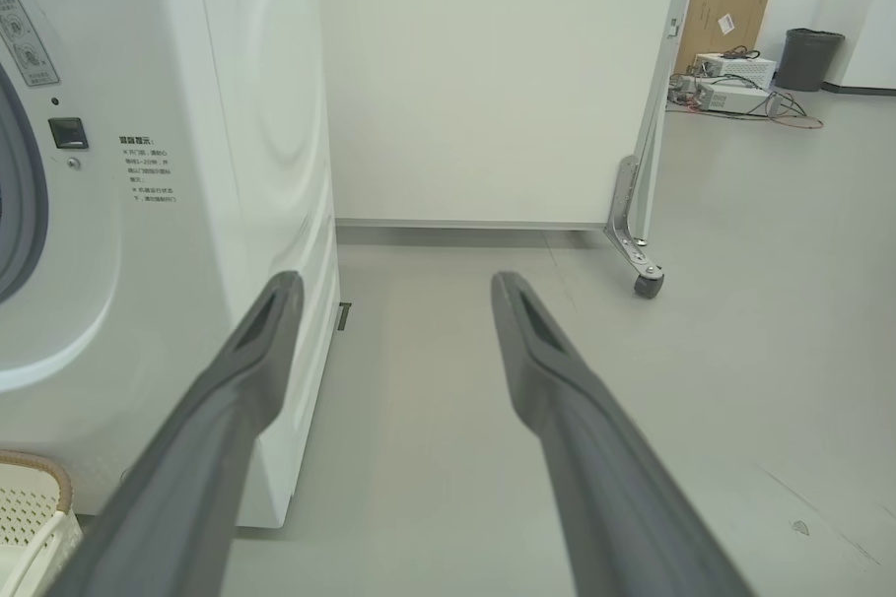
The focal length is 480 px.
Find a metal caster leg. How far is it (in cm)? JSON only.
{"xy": [648, 285], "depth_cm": 93.3}
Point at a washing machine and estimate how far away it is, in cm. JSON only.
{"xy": [38, 147], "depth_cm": 33.2}
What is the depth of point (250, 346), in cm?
9.0
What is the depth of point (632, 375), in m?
0.77
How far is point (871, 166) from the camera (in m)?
1.59
